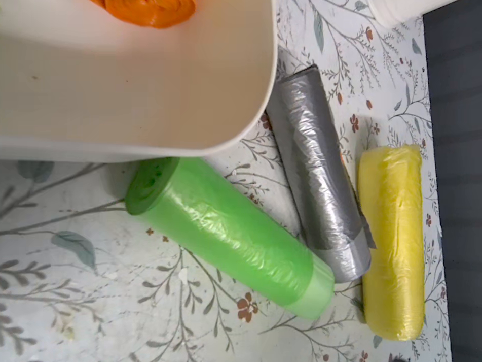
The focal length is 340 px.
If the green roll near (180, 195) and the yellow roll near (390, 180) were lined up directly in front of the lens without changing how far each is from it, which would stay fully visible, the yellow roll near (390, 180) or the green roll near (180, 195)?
the green roll
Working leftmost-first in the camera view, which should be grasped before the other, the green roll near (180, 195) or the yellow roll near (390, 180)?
the green roll
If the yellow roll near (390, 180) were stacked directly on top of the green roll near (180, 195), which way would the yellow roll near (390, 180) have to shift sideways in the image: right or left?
left
